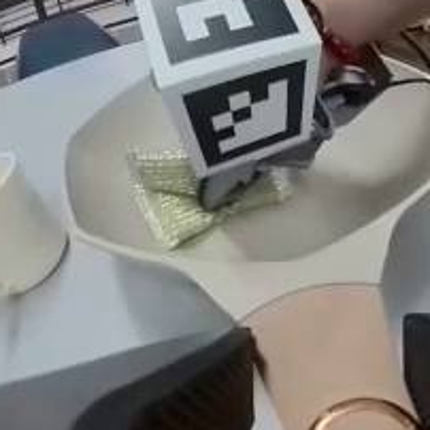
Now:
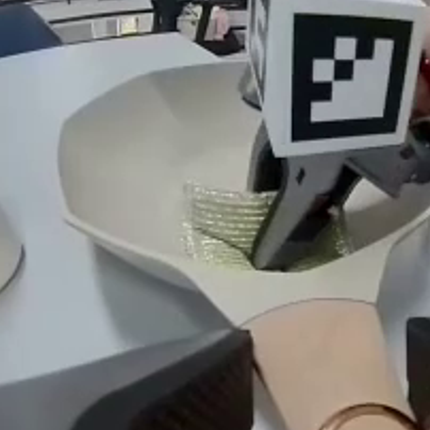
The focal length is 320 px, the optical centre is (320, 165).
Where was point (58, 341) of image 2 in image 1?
[87, 322]
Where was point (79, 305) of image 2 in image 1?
[107, 290]
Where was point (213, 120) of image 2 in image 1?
hidden
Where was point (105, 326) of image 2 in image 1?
[124, 315]
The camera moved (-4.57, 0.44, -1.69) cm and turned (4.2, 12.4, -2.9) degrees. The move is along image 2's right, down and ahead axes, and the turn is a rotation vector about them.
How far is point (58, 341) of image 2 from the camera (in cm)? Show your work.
Same point in image 1: (87, 322)
Lens distortion: too large to triangulate
Depth by eye ~ 16.2 cm
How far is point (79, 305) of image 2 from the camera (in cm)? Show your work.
Same point in image 1: (107, 290)
Lens distortion: too large to triangulate
Depth by eye ~ 18.7 cm
